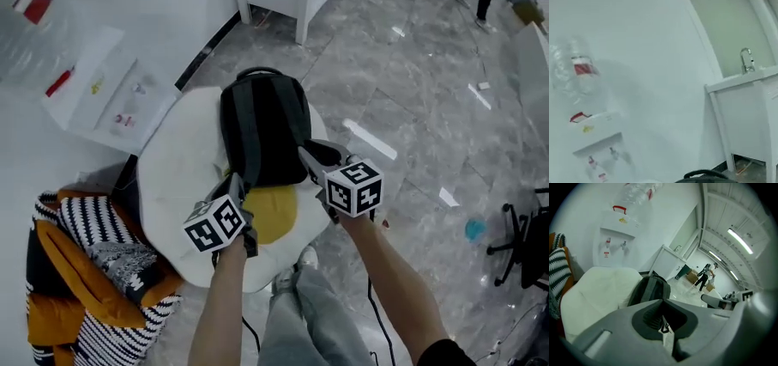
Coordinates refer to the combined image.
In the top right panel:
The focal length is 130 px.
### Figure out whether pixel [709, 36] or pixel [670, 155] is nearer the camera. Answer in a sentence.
It looks like pixel [670, 155] is nearer.

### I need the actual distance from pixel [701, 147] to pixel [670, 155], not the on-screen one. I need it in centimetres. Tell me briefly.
About 29.4 centimeters.

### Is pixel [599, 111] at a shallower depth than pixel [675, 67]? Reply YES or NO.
YES.

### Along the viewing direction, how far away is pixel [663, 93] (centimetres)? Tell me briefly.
Estimated at 101.7 centimeters.

